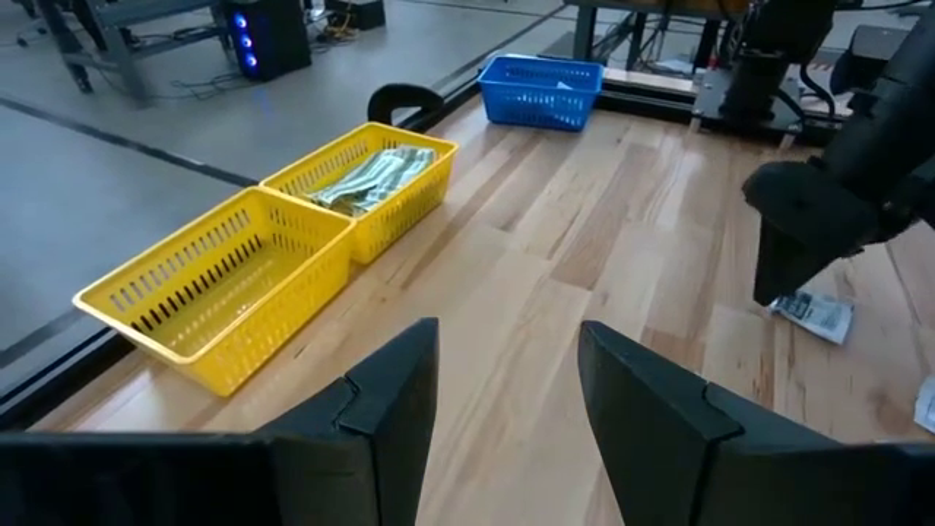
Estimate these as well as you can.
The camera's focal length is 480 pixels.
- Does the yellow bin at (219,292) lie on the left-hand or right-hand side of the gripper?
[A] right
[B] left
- [B] left
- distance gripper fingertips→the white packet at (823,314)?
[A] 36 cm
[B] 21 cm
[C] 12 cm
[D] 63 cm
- [A] 36 cm
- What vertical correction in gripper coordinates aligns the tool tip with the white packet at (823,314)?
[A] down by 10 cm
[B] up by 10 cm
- [A] down by 10 cm
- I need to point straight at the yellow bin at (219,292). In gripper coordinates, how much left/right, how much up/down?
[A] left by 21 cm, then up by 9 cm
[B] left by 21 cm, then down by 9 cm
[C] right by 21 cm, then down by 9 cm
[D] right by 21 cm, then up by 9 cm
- [B] left by 21 cm, then down by 9 cm
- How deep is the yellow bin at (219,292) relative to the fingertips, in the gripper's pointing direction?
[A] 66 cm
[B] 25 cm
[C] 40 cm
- [B] 25 cm
